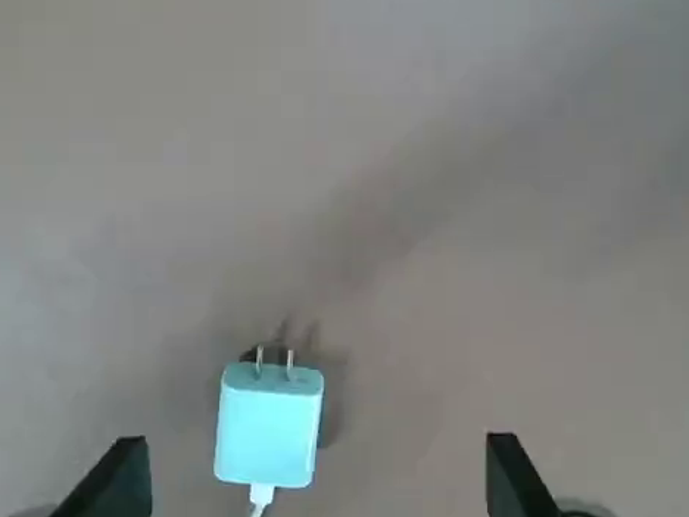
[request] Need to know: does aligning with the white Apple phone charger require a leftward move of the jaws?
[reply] Yep
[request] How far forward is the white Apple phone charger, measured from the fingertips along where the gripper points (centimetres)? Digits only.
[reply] 7.3
